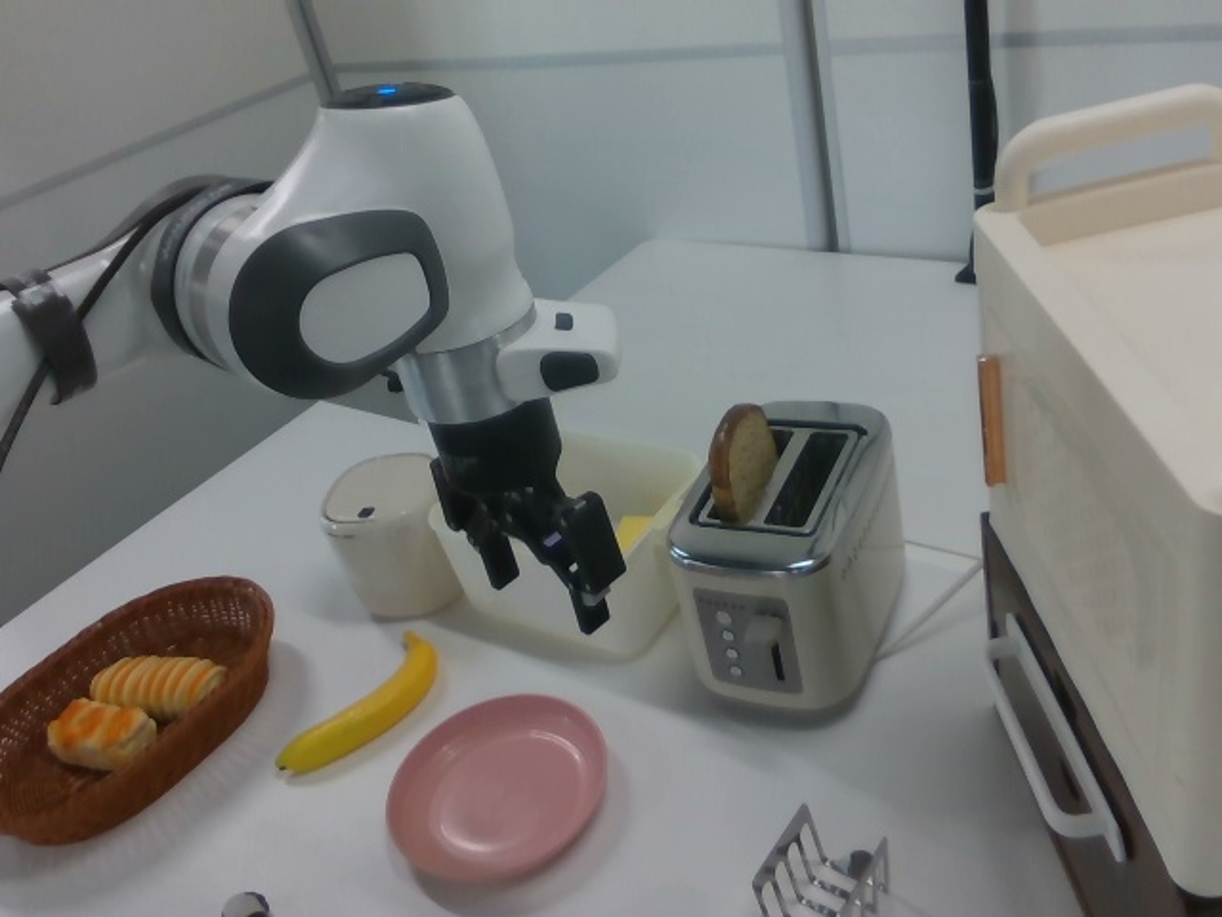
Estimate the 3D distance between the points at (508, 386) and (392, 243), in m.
0.115
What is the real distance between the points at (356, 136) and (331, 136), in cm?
1.4
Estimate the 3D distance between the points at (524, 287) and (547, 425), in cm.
8.6
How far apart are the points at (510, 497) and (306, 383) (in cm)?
18.2
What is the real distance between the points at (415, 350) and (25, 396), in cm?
19.7
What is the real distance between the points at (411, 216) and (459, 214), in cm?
2.8
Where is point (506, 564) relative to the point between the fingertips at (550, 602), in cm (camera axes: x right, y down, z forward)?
-3.2, -2.3, 2.4
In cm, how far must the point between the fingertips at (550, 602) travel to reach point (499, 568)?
4.7
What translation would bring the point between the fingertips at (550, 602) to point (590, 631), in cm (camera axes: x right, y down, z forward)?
2.8, 1.3, -3.9
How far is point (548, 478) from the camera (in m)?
0.698
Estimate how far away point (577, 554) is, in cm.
69.1
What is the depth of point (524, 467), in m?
0.683
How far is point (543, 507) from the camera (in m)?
0.698
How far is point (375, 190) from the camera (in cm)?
57.2
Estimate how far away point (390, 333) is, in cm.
57.6
